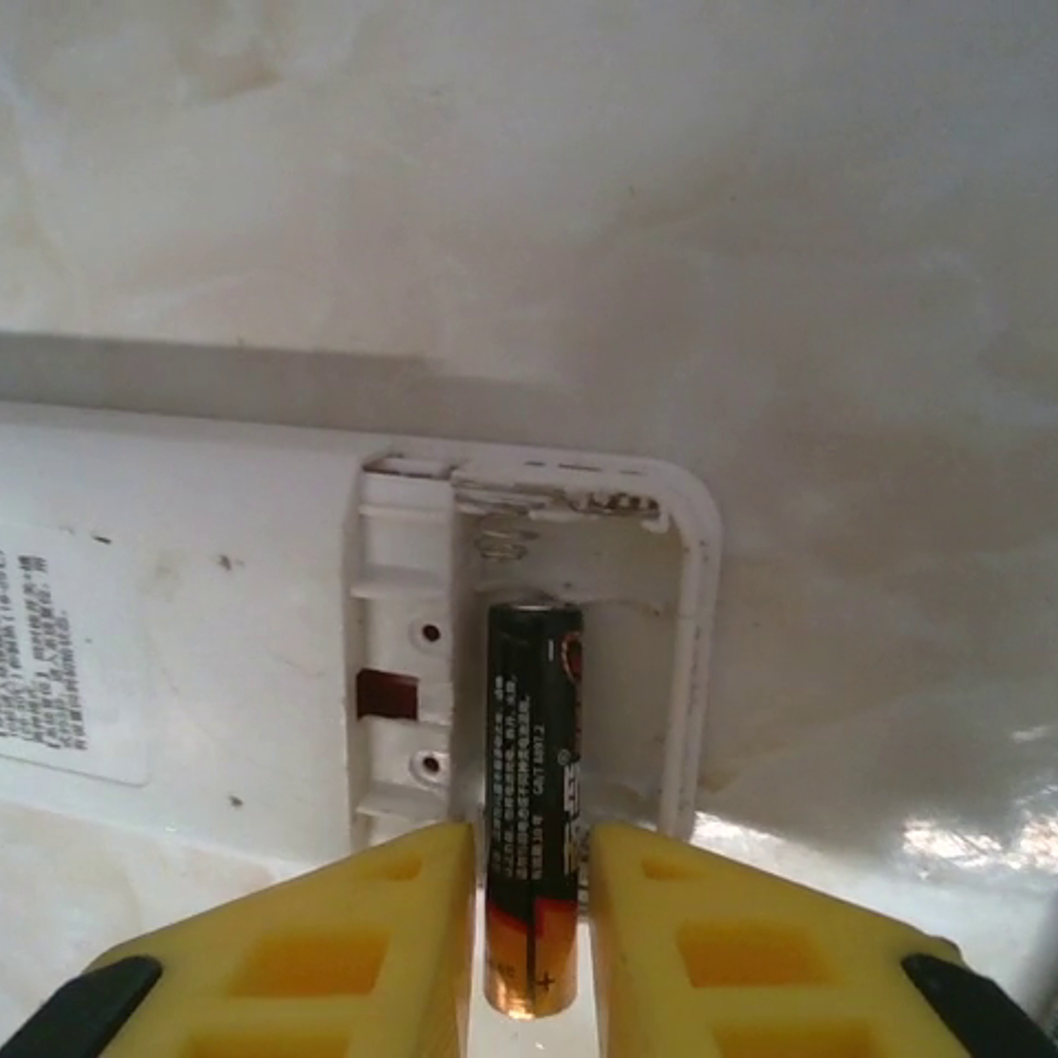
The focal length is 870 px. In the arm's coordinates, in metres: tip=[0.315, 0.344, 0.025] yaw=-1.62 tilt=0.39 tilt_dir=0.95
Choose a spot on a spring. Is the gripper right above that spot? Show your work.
Spring: pixel (505, 541)
Spot straight below the gripper: (536, 860)
Error right in the picture ≈ -0.007 m
Error up in the picture ≈ 0.034 m
Picture right, in the arm's axes = (cos(yaw), sin(yaw)) = (cos(-1.62), sin(-1.62)) = (-0.049, -0.999)
Picture up, in the arm's axes = (-sin(yaw), cos(yaw)) = (0.999, -0.049)
Move = error right × picture right + error up × picture up = -0.007 × (-0.049, -0.999) + 0.034 × (0.999, -0.049) = (0.034, 0.005) m
New position = tip + move = (0.315, 0.344) + (0.034, 0.005) = (0.349, 0.349) m
Length of the move = √(0.034² + 0.005²) = 0.034 m
Lined up (within 0.02 m)? 0.034 ≥ 0.02, so no
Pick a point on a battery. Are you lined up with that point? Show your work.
Battery: pixel (534, 638)
Spot straight below the gripper: (536, 860)
Error right in the picture ≈ -0.001 m
Error up in the picture ≈ 0.025 m
Picture right, in the arm's axes = (cos(yaw), sin(yaw)) = (cos(-1.62), sin(-1.62)) = (-0.049, -0.999)
Picture up, in the arm's axes = (-sin(yaw), cos(yaw)) = (0.999, -0.049)
Move = error right × picture right + error up × picture up = -0.001 × (-0.049, -0.999) + 0.025 × (0.999, -0.049) = (0.025, 0.000) m
New position = tip + move = (0.315, 0.344) + (0.025, 0.000) = (0.340, 0.344) m
Length of the move = √(0.025² + 0.000²) = 0.025 m
Lined up (within 0.02 m)? 0.025 ≥ 0.02, so no
